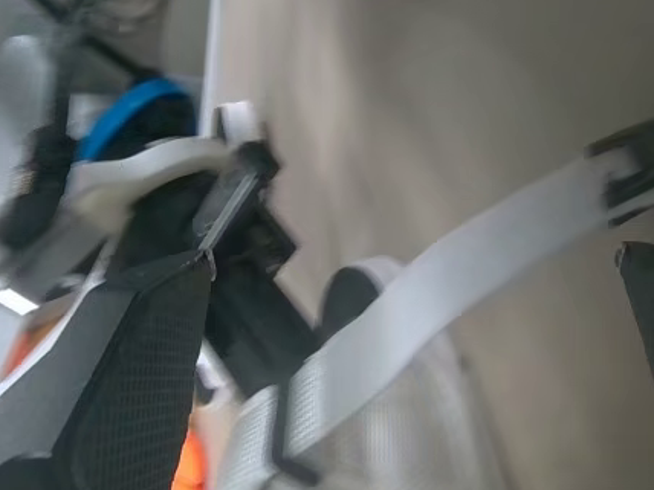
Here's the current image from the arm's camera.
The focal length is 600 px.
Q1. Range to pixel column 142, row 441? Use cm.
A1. 7.2

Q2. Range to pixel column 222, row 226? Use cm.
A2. 18.9

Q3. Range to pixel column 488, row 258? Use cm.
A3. 10.2

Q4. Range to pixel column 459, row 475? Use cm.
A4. 16.2

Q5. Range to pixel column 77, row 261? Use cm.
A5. 17.0

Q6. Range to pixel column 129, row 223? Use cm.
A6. 18.7

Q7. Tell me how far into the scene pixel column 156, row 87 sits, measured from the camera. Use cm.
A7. 23.2

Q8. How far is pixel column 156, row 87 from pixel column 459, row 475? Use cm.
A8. 17.3

